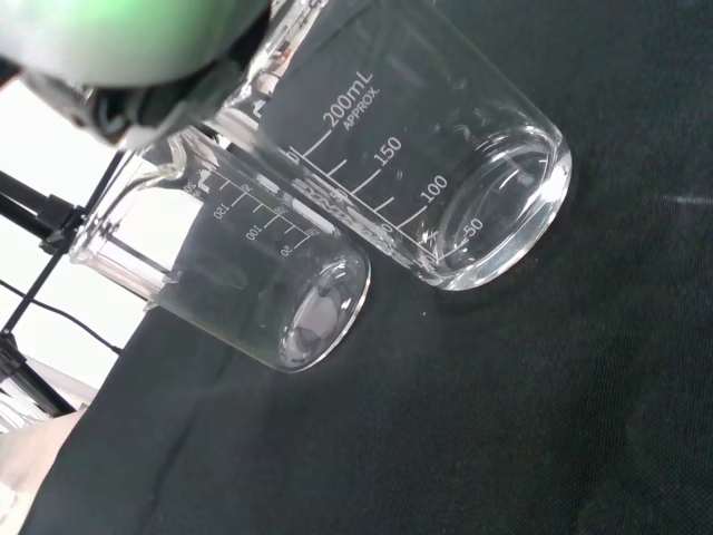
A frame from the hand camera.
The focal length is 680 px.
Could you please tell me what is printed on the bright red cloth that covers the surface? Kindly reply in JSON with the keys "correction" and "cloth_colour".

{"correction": "The cloth is not bright red, and no printing is visible on it.", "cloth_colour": "black"}

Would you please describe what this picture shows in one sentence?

Two clear glass beakers with white measurement markings are seen at a tilt against a dark fabric surface, with a blurry green and black object at the top left and black poles or stands against a bright background on the left.

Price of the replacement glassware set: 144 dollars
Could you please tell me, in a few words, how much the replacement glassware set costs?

144 dollars

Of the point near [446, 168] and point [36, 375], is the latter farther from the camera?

yes

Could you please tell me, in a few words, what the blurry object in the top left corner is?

A rounded green and black object

